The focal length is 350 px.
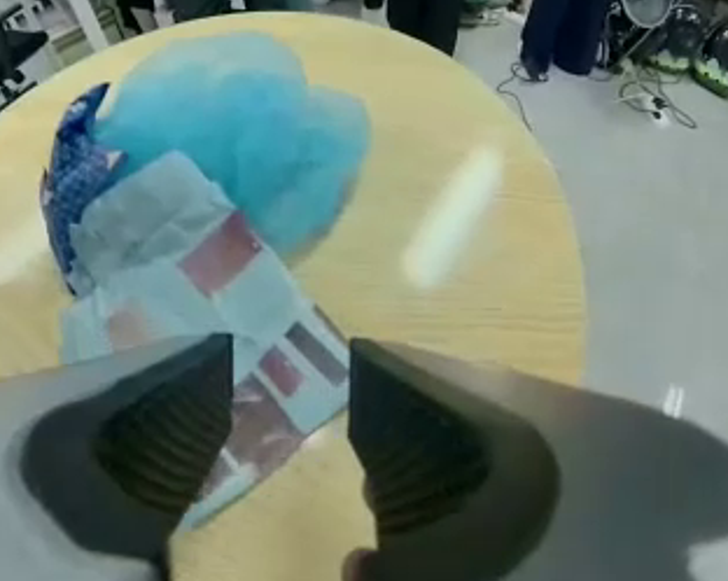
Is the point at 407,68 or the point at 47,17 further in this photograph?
the point at 47,17

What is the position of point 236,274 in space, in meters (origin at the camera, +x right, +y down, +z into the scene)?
(-0.064, -0.006, 0.175)

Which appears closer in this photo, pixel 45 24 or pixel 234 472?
pixel 234 472

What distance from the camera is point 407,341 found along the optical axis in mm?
176

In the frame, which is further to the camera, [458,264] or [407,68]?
[407,68]

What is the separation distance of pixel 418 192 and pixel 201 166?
13.0cm

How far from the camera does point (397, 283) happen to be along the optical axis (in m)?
0.19

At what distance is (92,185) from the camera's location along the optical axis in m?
0.15

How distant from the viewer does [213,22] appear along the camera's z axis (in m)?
0.33

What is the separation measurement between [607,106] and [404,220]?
1747 mm

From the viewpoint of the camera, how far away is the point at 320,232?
200mm

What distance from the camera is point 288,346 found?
0.17 meters

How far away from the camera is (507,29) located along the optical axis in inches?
63.75

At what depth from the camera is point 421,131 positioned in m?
0.24

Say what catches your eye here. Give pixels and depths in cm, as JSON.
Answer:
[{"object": "blue fluffy ball", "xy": [229, 129], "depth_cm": 16.4}, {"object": "round table", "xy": [465, 260], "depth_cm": 19.5}, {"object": "dark-blue wrapper", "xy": [71, 173], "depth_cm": 14.4}, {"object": "pale-blue packet", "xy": [206, 278], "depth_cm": 17.1}]

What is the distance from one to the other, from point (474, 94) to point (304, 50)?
17.4cm

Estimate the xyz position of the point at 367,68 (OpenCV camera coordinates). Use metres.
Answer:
(0.010, -0.192, 0.272)

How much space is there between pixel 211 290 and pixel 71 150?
0.390ft
